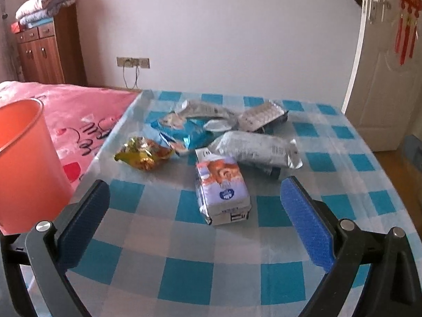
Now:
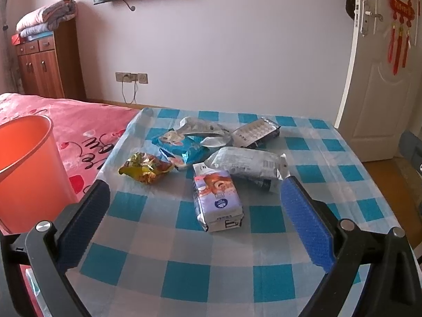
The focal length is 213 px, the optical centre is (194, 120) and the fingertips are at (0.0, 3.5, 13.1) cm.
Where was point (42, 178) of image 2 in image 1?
[32, 165]
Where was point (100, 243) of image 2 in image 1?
[96, 238]
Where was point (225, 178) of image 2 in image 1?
[230, 165]
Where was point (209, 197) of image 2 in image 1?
[214, 187]
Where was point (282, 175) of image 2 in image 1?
[294, 162]
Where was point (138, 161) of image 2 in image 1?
[136, 146]
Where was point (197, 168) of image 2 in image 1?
[200, 153]
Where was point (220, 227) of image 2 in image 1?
[225, 220]
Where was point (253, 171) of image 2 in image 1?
[262, 157]
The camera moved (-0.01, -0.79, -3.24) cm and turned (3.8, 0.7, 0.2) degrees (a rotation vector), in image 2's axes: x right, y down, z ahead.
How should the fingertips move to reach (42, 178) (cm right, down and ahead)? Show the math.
Match in image 1: (32, 165)
Lens distortion: too large to triangulate
Estimated depth ~ 25.2 cm
Right of the camera ~ -22.9 cm
Down from the camera ~ 8.6 cm
Offset = (right, down, depth) - fingertips = (-22.9, 8.6, 25.2) - (0.0, 3.5, 13.1) = (-22.9, 5.1, 12.1) cm
Is that point where the fingertips would close? no
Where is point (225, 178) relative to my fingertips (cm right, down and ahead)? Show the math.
Match in image 1: (230, 165)
Lens distortion: small
Without the rotation = (230, 165) rotated by (-3.8, -0.7, -0.2) degrees = (228, 180)
Parallax in x = 228 - 225 = 3 px, too small to triangulate
Estimated depth ~ 29.8 cm
Right of the camera ~ 4.4 cm
Down from the camera ~ 8.3 cm
Offset = (right, down, depth) - fingertips = (4.4, 8.3, 29.8) - (0.0, 3.5, 13.1) = (4.4, 4.8, 16.7) cm
Is that point where the fingertips would close? no
